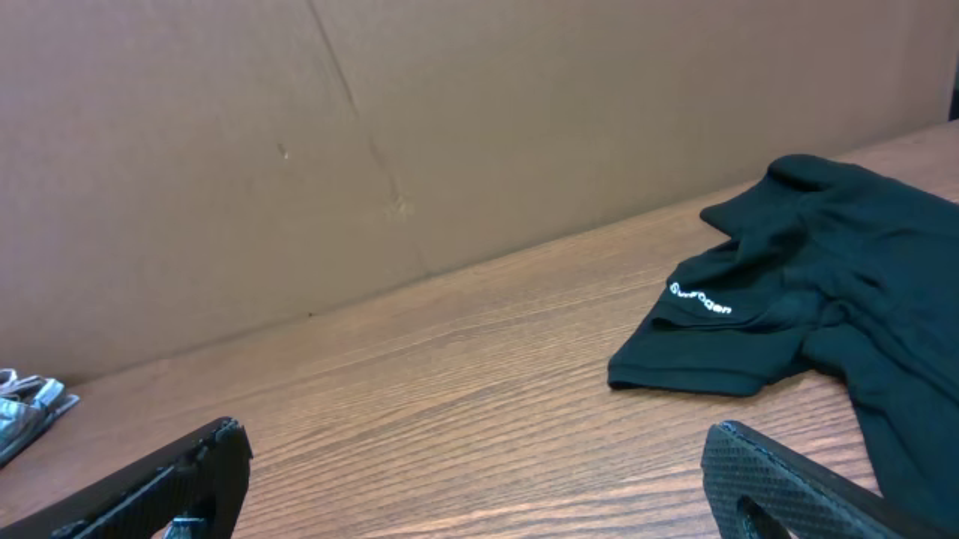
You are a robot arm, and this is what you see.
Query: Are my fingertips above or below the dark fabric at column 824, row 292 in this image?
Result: Below
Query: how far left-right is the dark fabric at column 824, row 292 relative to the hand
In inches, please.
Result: Right by 10 in
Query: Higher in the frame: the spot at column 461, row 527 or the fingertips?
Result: The fingertips
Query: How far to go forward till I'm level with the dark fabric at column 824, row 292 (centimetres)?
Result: 23 cm
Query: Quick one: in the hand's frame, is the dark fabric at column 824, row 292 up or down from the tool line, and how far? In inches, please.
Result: Down by 3 in
